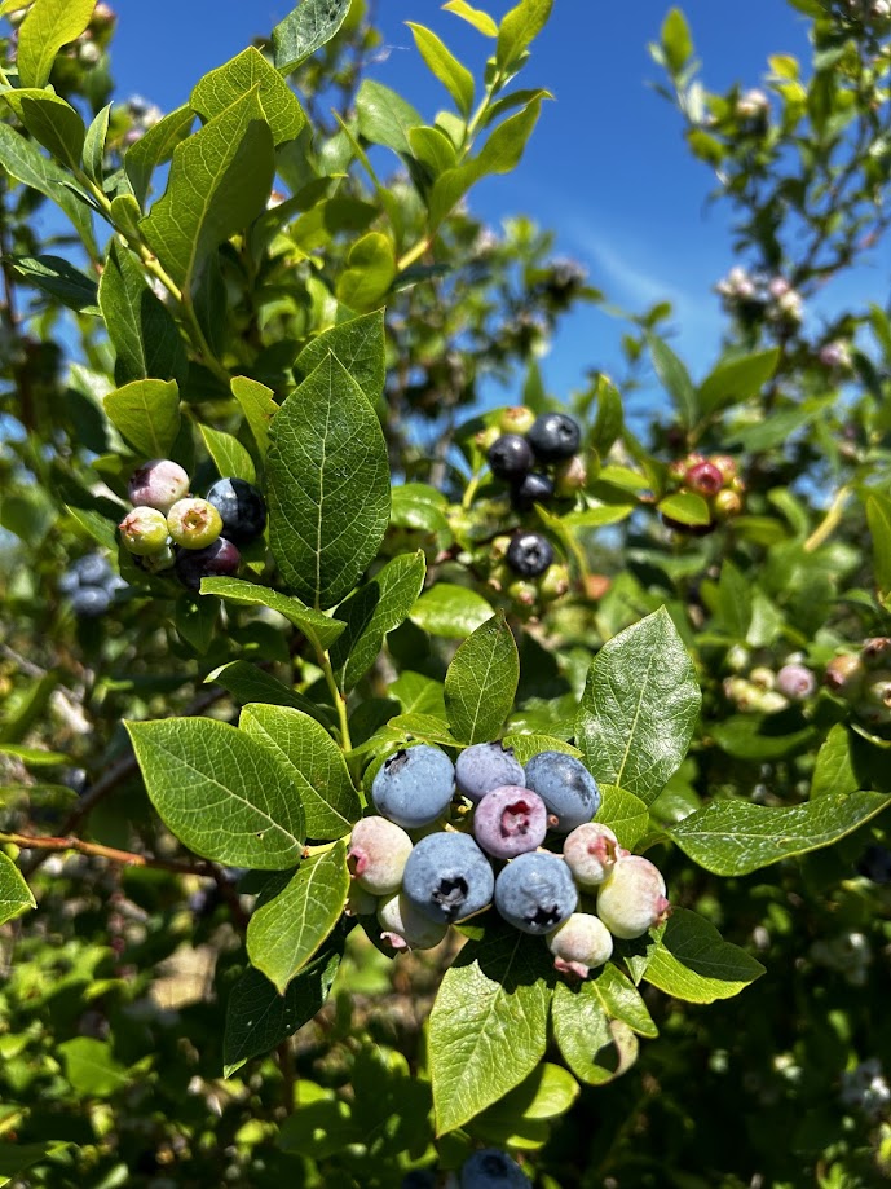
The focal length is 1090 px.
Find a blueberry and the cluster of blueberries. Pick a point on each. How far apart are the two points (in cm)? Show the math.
Blueberry: at (448, 877), depth ≈ 17.0 cm
Cluster of blueberries: at (498, 854), depth ≈ 17.7 cm
Difference in the image plane ≈ 0.8 cm
Depth difference = 17.7 − 17.0 = 0.7 cm
Straight-line distance = √(difference in the image plane² + depth difference²) = √(0.8² + 0.7²) = 1.1 cm
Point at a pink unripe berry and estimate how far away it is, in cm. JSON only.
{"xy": [633, 898], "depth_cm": 17.7}
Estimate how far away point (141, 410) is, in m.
0.217
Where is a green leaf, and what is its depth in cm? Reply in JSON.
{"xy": [326, 484], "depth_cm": 19.2}
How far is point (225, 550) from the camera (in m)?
0.218
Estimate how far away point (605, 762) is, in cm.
20.1
